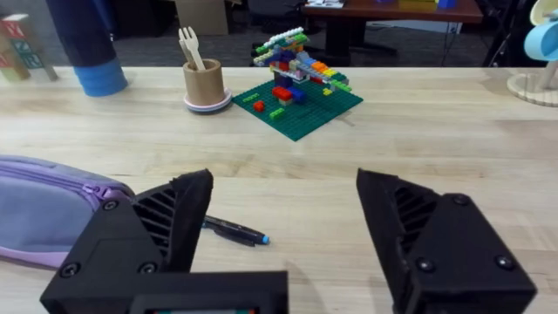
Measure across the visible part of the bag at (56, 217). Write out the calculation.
True size ≈ 10.2 cm
Edges: (47, 266), (67, 165)
Apparent size = √((67 − 47)² + (266 − 165)²) = 103 px
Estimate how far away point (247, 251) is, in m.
0.325
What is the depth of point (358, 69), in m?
0.625
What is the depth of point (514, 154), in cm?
42.5
